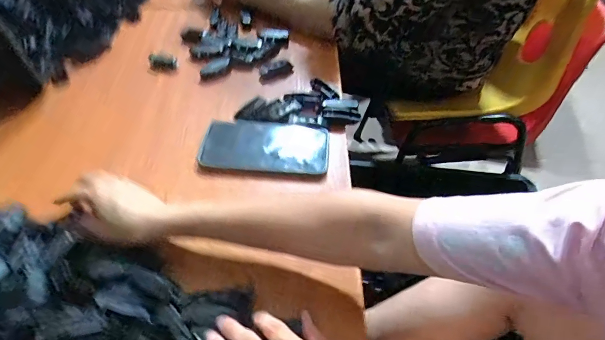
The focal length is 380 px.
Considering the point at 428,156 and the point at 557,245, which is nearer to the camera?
the point at 557,245

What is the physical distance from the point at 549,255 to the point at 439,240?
6.8 cm

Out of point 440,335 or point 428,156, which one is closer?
point 440,335

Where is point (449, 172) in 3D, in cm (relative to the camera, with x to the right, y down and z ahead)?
(34.0, 0.6, 87.9)

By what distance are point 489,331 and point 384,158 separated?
0.898m

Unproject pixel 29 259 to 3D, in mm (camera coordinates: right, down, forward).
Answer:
(-266, 87, 370)

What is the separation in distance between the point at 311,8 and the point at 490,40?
0.360m

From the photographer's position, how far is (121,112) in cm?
56.4

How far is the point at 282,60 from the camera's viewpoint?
610mm

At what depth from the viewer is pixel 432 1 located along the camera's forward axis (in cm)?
61.9

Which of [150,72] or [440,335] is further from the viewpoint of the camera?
[150,72]

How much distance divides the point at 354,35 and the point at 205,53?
24.5cm

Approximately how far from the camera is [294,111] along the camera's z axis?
0.532 meters

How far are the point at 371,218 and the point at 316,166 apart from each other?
0.566ft

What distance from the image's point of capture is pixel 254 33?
2.133 ft

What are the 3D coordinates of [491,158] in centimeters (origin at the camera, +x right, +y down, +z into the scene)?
(44.4, -2.6, 89.4)

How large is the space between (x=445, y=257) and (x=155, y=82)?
0.497 meters

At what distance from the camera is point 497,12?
701mm

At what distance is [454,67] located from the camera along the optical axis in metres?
0.755

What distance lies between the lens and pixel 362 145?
1.307 metres

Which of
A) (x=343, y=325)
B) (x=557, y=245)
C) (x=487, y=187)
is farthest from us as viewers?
(x=487, y=187)

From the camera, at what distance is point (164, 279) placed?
1.229ft

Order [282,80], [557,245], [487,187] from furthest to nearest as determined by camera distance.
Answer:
[487,187] > [282,80] > [557,245]
